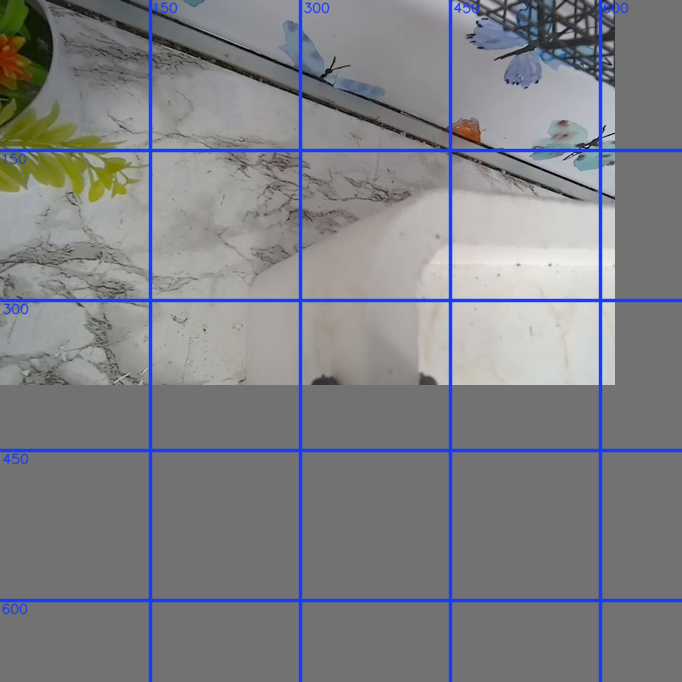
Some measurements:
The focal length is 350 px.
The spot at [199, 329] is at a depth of 0.323 m.
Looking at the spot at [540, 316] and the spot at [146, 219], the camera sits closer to the spot at [540, 316].
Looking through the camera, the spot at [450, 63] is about 0.358 m away.
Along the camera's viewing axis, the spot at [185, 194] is 0.343 m out.
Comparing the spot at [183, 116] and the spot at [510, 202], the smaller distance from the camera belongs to the spot at [510, 202].
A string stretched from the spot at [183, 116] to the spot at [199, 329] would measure 0.183 m.
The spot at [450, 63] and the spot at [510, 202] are 0.304 m apart.
